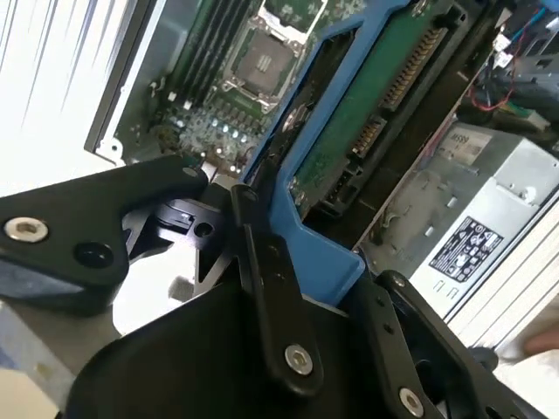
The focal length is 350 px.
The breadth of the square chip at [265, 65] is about 6.1 cm.
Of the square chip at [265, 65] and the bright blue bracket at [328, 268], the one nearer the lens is the bright blue bracket.
